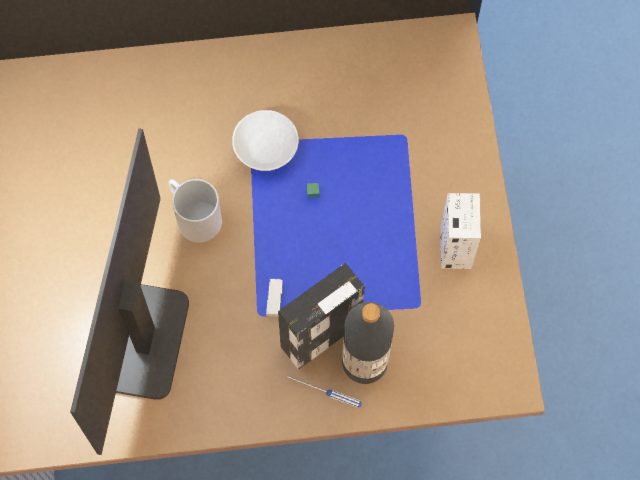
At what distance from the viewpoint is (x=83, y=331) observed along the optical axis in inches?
109.74

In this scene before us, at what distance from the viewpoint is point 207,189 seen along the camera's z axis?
2.808 meters

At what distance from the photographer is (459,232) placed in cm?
267.9

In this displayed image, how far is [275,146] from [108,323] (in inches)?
25.05

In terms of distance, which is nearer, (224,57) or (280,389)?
(280,389)

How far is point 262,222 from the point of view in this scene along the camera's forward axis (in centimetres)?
286.9

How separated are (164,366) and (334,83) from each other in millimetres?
690

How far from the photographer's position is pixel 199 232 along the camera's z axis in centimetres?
280.3

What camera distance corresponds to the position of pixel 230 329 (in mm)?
2790

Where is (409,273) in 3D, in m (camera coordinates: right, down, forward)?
(0.176, 0.066, 2.832)

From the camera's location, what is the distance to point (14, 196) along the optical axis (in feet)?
9.470

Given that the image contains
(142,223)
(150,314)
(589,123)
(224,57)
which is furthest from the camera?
(589,123)

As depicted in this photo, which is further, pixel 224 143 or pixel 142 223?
pixel 224 143

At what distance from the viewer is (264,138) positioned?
2.930 m

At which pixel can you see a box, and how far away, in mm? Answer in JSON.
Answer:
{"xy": [460, 231], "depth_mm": 2680}

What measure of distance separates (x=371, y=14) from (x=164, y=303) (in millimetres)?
746

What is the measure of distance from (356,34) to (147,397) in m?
0.880

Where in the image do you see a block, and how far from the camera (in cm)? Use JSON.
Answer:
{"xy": [274, 297], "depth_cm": 279.4}

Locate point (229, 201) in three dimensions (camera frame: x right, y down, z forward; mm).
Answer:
(-181, -77, 2885)
